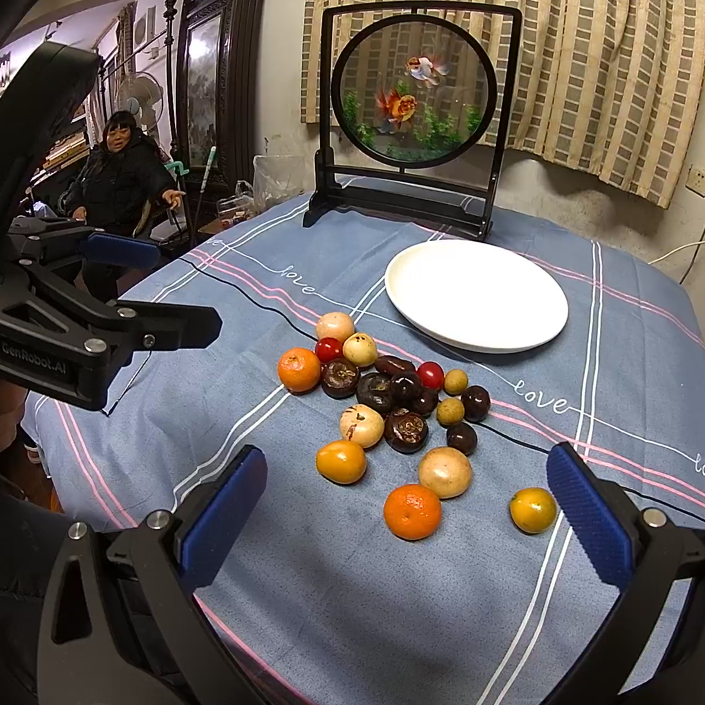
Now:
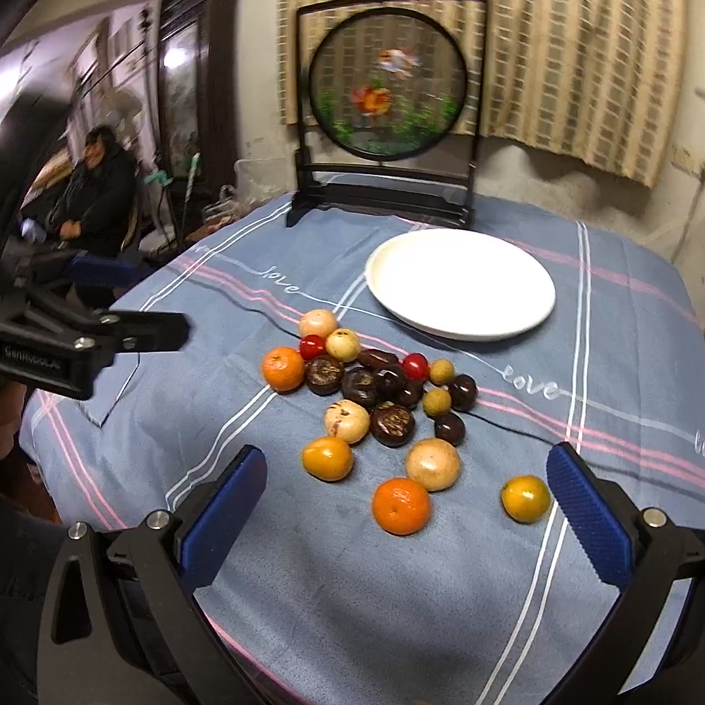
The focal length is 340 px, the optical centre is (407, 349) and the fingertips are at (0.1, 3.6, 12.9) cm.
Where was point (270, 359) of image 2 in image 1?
[287, 359]
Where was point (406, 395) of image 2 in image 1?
[420, 403]
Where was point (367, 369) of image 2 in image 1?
[383, 375]
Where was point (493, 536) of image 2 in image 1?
[500, 545]
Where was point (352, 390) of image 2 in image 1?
[367, 395]
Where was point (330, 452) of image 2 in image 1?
[344, 455]
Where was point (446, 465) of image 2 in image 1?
[459, 474]
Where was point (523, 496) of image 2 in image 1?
[531, 508]
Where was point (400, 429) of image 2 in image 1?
[414, 436]
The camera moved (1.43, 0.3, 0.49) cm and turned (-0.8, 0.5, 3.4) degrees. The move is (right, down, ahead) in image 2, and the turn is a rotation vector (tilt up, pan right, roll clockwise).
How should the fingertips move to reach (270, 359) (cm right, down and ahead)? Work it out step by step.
Same point in image 1: (287, 359)
Lens distortion: too large to triangulate
Depth: about 32.7 cm
Right of the camera: about -14.0 cm
Down from the camera: about 1.0 cm
Offset = (right, down, depth) - fingertips = (-14.0, 1.0, 32.7) - (0.1, 3.6, 12.9) = (-14.1, -2.6, 19.8) cm
Between the fingers? no
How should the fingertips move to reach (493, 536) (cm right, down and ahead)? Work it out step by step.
Same point in image 1: (500, 545)
Lens distortion: too large to triangulate
Depth: about 23.7 cm
Right of the camera: about 6.9 cm
Down from the camera: about 15.0 cm
Offset = (right, down, depth) - fingertips = (6.9, 15.0, 23.7) - (0.1, 3.6, 12.9) = (6.8, 11.4, 10.8) cm
Between the fingers? no
